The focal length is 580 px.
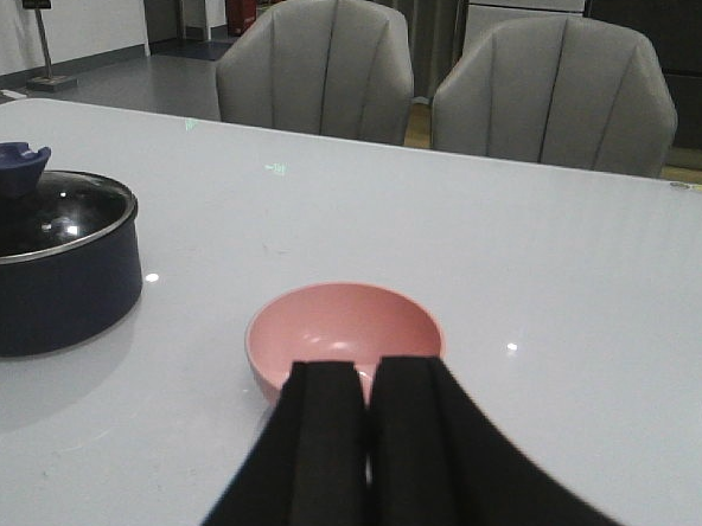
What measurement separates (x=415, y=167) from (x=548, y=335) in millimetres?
406

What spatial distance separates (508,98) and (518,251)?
0.66 m

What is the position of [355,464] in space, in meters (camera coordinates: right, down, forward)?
(0.001, 0.028, 0.082)

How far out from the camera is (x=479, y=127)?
46.91 inches

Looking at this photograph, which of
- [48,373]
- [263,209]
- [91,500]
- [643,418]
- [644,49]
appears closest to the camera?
[91,500]

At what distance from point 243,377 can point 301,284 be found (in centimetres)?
13.9

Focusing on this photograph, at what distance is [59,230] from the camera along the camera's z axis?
17.47 inches

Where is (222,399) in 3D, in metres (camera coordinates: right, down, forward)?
(-0.092, 0.098, 0.422)

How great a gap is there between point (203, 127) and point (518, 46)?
64.9 centimetres

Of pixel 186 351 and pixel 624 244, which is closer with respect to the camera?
pixel 186 351

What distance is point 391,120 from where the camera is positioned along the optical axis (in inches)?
47.77

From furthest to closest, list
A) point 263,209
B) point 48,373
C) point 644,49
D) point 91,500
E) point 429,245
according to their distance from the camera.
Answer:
point 644,49
point 263,209
point 429,245
point 48,373
point 91,500

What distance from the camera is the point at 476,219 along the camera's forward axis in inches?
27.34

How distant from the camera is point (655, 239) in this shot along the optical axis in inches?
25.82

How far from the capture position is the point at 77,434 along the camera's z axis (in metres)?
0.39

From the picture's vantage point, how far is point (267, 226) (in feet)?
2.18

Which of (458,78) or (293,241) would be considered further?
(458,78)

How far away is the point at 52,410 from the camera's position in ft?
1.35

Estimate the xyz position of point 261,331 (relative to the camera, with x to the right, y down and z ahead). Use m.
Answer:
(-0.064, 0.049, 0.422)

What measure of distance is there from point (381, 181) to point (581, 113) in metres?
0.58

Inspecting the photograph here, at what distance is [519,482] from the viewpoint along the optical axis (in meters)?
0.07

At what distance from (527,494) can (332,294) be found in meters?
0.38

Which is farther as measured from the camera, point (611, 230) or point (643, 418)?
point (611, 230)
